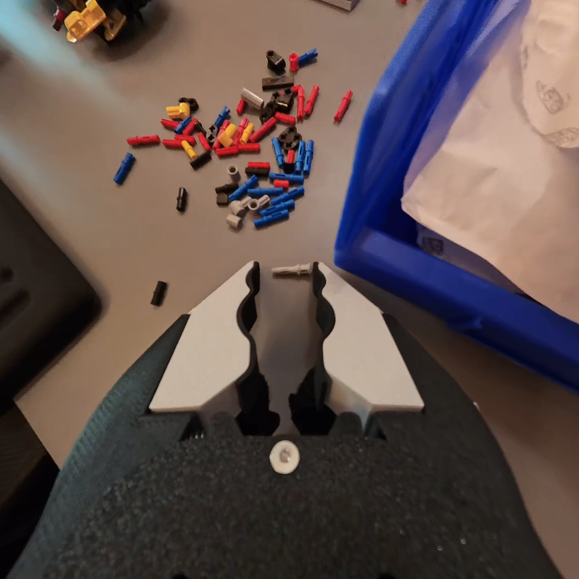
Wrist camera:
How far is the surface at (135, 185) beyond the surface at (417, 89) as seen from the camera, in inches? No need to be exact.
Answer: 4 in
Checking: how far is the surface at (82, 410) from my camera right now, in inches? No need to be exact.
Answer: 6 in
Say the depth of the surface at (83, 326). Measure in inches. No need to be exact.
Answer: 6 in
How far away from the viewer does the surface at (11, 521) sit, in inches? No need to be exact.
Answer: 6 in
Which of the surface at (41, 390) or the surface at (205, 308) is the shorter distance from the camera?
Answer: The surface at (205, 308)
need distance the surface at (205, 308) to the surface at (135, 185)
Measure in inches. No need to be exact.
Answer: 6 in
